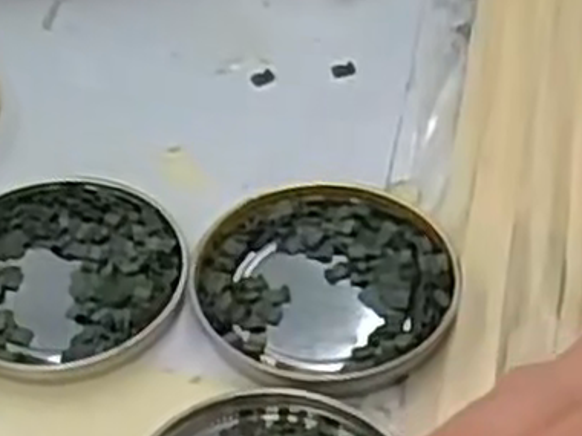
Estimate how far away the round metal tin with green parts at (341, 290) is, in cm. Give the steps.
Opposite edges: (189, 288), (460, 288)
Physical span ≈ 8.2 cm
Span in the image = 460 − 189 = 271 px
Focal length ≈ 1170 px
Depth = focal length × physical span ÷ span in the image = 1170 × 8.2 ÷ 271 = 35.4 cm
